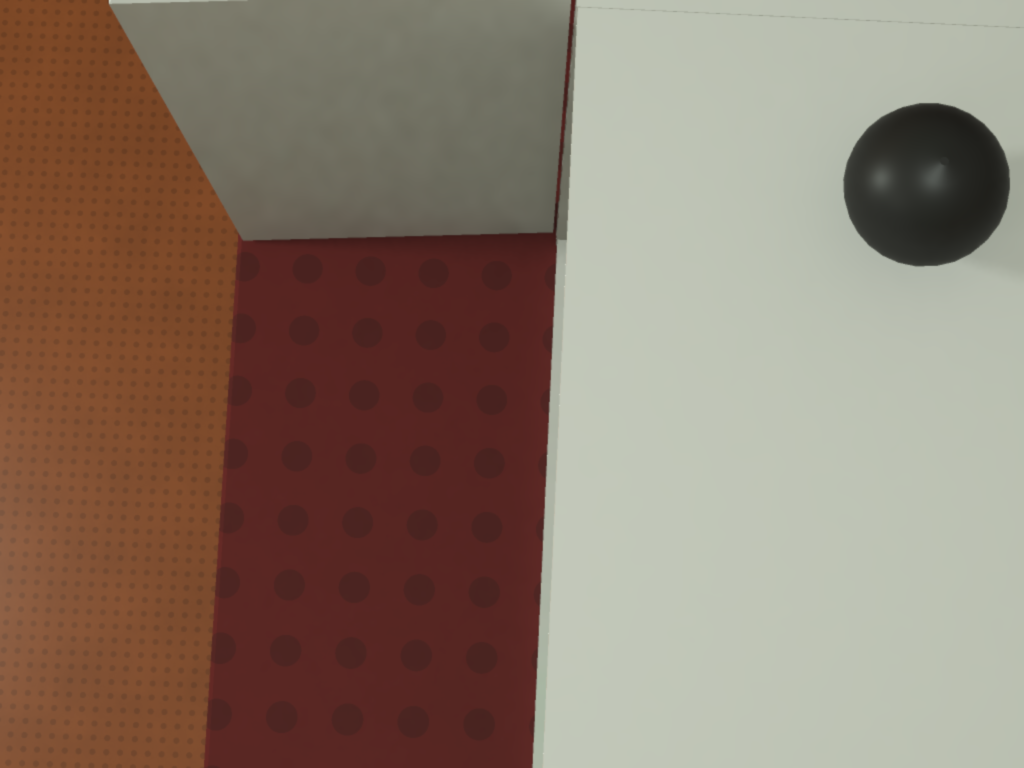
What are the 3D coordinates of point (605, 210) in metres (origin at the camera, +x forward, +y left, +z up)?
(0.511, -0.026, 0.048)

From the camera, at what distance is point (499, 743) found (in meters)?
0.747

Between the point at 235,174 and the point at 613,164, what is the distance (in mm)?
218

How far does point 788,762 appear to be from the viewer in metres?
0.485

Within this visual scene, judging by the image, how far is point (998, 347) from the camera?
1.654 ft

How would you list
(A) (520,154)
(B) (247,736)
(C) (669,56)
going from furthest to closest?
(B) (247,736) → (A) (520,154) → (C) (669,56)

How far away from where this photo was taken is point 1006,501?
0.497 meters

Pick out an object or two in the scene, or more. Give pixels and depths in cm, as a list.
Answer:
- ball [926,184]: 46.9 cm

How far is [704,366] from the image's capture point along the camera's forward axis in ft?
1.651

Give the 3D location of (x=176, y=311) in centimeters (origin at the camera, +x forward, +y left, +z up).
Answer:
(156.5, 28.2, 6.1)

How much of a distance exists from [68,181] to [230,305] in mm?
177

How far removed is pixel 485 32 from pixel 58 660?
1.078m

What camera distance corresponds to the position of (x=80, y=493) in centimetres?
153.8

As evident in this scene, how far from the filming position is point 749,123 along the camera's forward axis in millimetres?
515

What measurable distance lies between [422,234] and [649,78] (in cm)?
27.3

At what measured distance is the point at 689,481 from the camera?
1.633ft

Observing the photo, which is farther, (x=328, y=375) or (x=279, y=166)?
(x=328, y=375)
